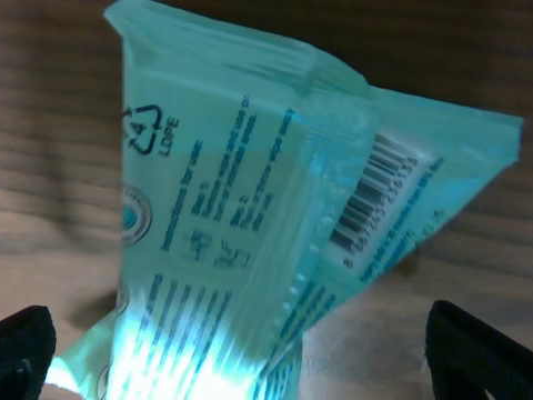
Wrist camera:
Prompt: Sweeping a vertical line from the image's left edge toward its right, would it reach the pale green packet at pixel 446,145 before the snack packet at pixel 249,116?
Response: no

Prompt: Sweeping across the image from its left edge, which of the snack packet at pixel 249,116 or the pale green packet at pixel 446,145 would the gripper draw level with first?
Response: the snack packet

